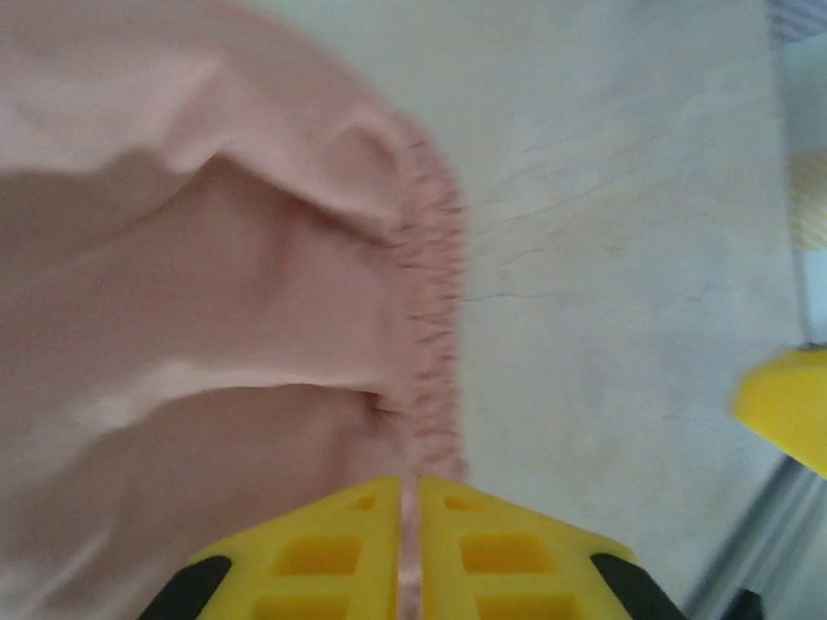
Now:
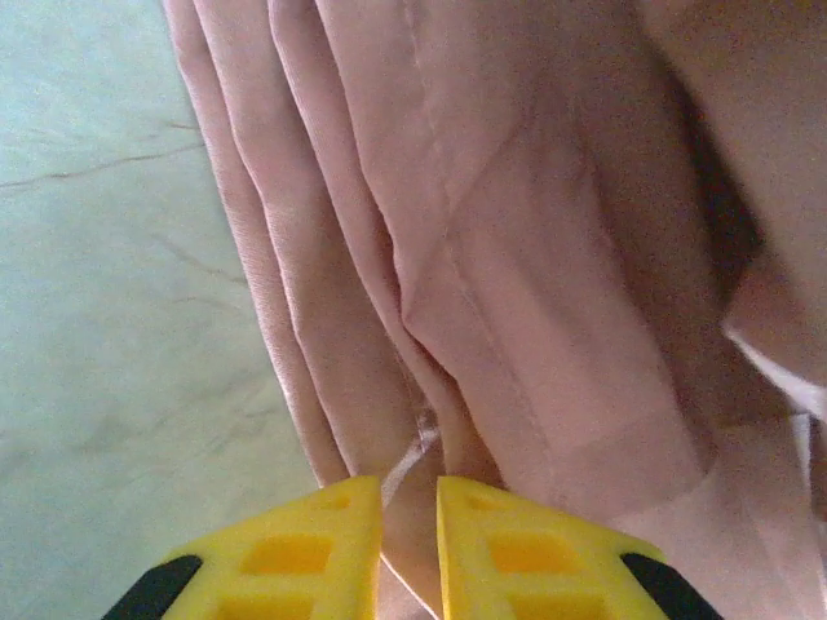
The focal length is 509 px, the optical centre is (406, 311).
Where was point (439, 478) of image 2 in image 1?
moved
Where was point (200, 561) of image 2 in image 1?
on the gripper
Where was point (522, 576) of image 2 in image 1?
on the gripper
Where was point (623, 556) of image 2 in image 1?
on the gripper
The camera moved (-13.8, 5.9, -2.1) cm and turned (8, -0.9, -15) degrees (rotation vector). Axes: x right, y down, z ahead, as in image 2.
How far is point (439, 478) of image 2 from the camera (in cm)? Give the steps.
Match in image 1: it moved, so can't triangulate
Estimated depth ~ 8.8 cm
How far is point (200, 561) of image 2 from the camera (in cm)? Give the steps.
Match in image 1: it moves with the camera, so can't triangulate
Estimated depth ~ 6.2 cm
